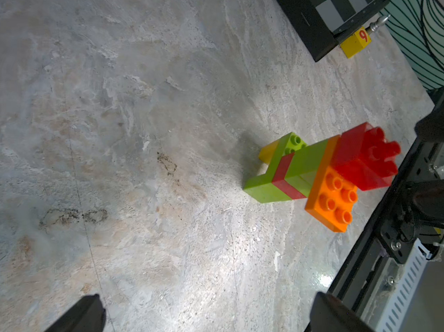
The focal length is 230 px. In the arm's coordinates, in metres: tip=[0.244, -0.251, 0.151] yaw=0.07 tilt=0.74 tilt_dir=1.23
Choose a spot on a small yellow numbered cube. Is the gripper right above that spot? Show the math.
Small yellow numbered cube: at (356, 42)
Going straight down, the gripper lands at: (157, 257)
Error right in the picture ≈ 0.309 m
Error up in the picture ≈ 0.303 m
Picture right, in the arm's axes = (cos(yaw), sin(yaw)) = (cos(0.07), sin(0.07)) = (0.998, 0.070)
Picture up, in the arm's axes = (-sin(yaw), cos(yaw)) = (-0.070, 0.998)
Move = error right · picture right + error up · picture up = 0.309 · (0.998, 0.070) + 0.303 · (-0.070, 0.998) = (0.287, 0.324) m
Target = tip + move = (0.244, -0.251) + (0.287, 0.324) = (0.531, 0.073) m
Length of the move = √(0.287² + 0.324²) = 0.433 m
Lined up (within 0.02 m)? 0.433 ≥ 0.02, so no
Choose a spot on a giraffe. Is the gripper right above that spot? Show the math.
Giraffe: at (323, 175)
Going straight down, the gripper lands at: (157, 257)
Error right in the picture ≈ 0.116 m
Error up in the picture ≈ 0.067 m
Picture right, in the arm's axes = (cos(yaw), sin(yaw)) = (cos(0.07), sin(0.07)) = (0.998, 0.070)
Picture up, in the arm's axes = (-sin(yaw), cos(yaw)) = (-0.070, 0.998)
Move = error right · picture right + error up · picture up = 0.116 · (0.998, 0.070) + 0.067 · (-0.070, 0.998) = (0.111, 0.075) m
Target = tip + move = (0.244, -0.251) + (0.111, 0.075) = (0.355, -0.176) m
Length of the move = √(0.111² + 0.075²) = 0.134 m
Lined up (within 0.02 m)? 0.134 ≥ 0.02, so no
